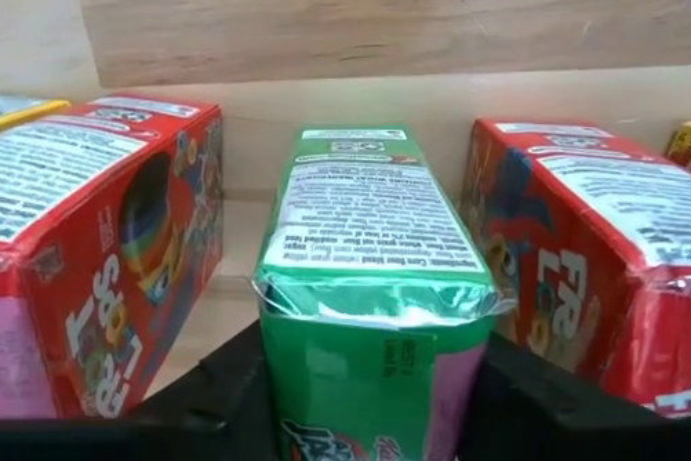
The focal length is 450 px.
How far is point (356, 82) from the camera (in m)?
0.171
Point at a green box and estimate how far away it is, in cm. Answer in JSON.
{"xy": [371, 275], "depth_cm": 7.0}
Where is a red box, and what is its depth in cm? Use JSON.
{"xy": [53, 235], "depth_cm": 8.3}
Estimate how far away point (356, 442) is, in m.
0.078
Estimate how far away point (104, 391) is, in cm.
10.9
